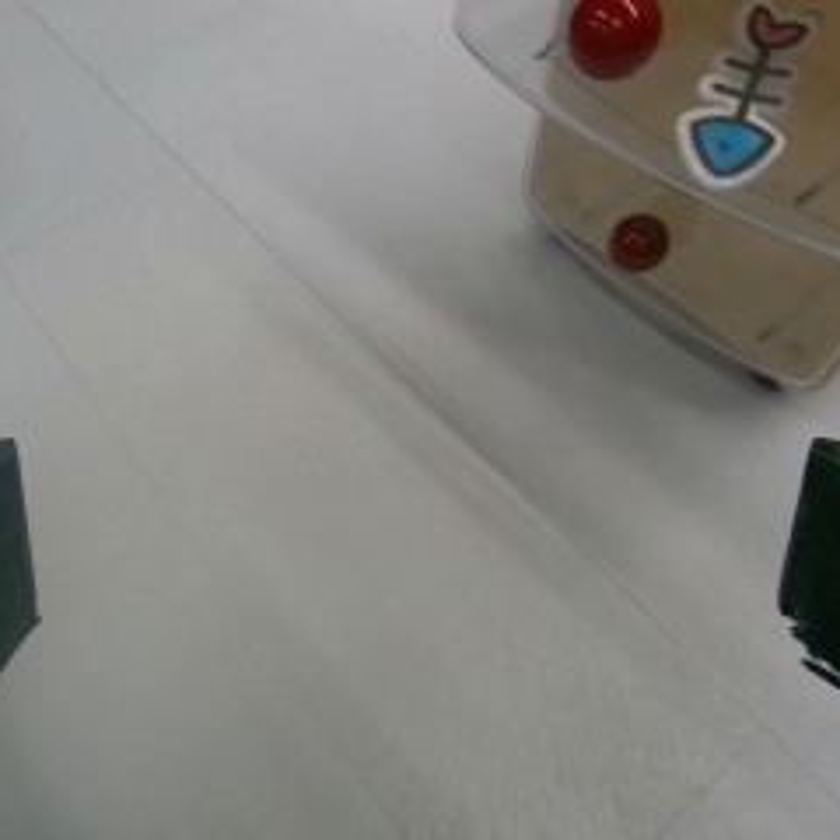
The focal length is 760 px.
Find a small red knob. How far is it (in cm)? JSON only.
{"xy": [596, 54], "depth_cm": 14.1}
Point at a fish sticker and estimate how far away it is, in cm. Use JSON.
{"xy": [729, 141], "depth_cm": 16.6}
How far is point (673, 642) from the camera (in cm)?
21.3
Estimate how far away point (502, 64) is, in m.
0.19
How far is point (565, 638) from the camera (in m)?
0.22
